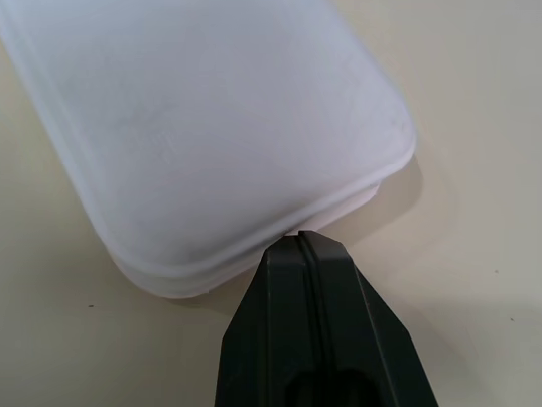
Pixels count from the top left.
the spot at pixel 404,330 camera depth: 6 cm
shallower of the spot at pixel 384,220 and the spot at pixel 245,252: the spot at pixel 245,252
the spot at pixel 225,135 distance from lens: 9 cm
